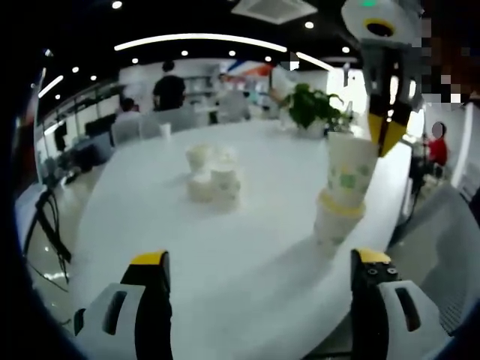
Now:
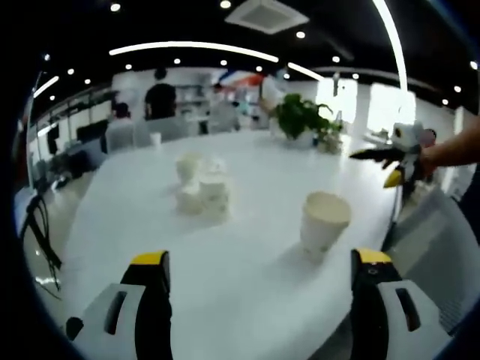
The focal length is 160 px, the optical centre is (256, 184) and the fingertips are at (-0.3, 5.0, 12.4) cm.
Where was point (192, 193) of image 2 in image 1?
[203, 181]
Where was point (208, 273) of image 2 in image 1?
[216, 264]
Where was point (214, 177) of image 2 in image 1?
[224, 166]
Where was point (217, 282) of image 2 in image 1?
[226, 274]
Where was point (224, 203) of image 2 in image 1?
[234, 193]
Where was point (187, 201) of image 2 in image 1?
[198, 190]
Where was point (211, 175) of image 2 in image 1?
[222, 163]
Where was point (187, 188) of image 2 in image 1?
[198, 177]
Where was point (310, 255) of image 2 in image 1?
[323, 248]
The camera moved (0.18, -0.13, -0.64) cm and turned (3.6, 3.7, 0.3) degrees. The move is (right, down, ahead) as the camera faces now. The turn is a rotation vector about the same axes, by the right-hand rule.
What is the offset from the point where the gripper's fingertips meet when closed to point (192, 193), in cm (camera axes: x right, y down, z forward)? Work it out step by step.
In image 1: (203, 181)
Lens distortion: small
With the camera's turn undone = (203, 181) rotated by (-3.6, -3.7, -0.3) degrees = (191, 191)
Parallax in y = 191 - 193 = -2 px, too small to triangulate
Estimated depth ≈ 29.4 cm
Right of the camera ≈ -12.4 cm
Down from the camera ≈ 1.8 cm
From the fingertips = (right, down, depth) - fingertips = (-12.4, 1.8, 29.4) - (-0.3, 5.0, 12.4) = (-12.1, -3.2, 17.0) cm
If I closed now, would that point be between the fingertips? no
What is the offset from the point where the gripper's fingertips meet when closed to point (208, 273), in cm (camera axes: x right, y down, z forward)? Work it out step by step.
In image 1: (216, 264)
Lens distortion: too large to triangulate
Estimated depth ≈ 19.6 cm
Right of the camera ≈ -6.9 cm
Down from the camera ≈ 12.8 cm
From the fingertips = (right, down, depth) - fingertips = (-6.9, 12.8, 19.6) - (-0.3, 5.0, 12.4) = (-6.6, 7.8, 7.2) cm
If I closed now, would that point be between the fingertips? no
